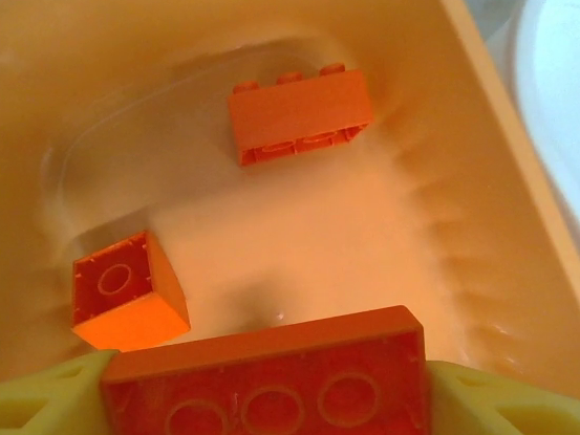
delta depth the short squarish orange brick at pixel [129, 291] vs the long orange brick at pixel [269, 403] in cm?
approximately 5.4 cm
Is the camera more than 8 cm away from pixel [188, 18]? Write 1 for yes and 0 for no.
1
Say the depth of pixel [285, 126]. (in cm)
approximately 14.0 cm
